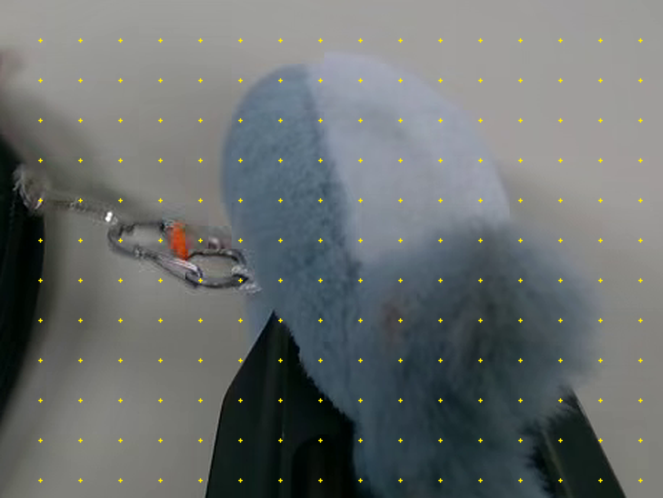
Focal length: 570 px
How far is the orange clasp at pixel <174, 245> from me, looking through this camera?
roughly 13.9cm
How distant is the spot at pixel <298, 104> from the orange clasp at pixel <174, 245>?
roughly 6.8cm
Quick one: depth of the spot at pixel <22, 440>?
roughly 12.9cm
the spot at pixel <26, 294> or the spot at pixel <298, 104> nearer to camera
the spot at pixel <298, 104>
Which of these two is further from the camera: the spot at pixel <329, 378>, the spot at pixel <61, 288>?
the spot at pixel <61, 288>
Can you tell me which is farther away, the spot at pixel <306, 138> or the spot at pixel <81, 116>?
the spot at pixel <81, 116>
